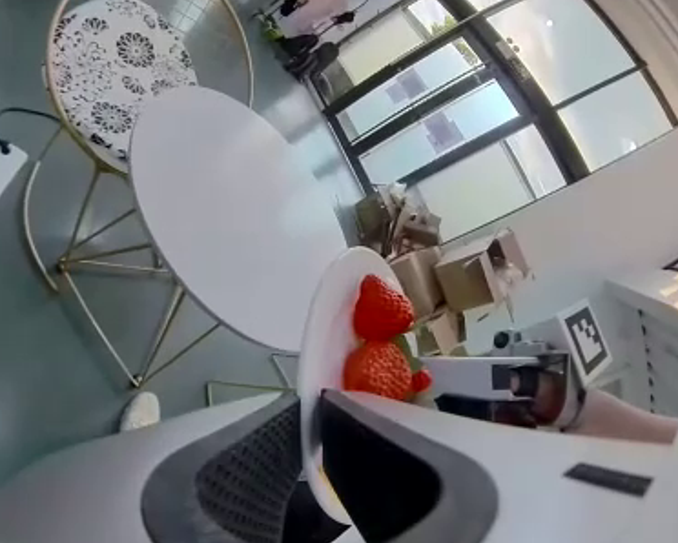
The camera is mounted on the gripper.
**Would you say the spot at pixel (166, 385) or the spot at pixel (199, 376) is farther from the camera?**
spot at pixel (199, 376)

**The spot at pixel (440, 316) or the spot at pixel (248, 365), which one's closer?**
spot at pixel (248, 365)

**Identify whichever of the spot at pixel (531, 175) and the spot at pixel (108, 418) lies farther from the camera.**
spot at pixel (531, 175)

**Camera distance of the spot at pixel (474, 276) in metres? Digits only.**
2.333

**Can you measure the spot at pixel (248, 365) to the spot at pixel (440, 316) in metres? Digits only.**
1.893

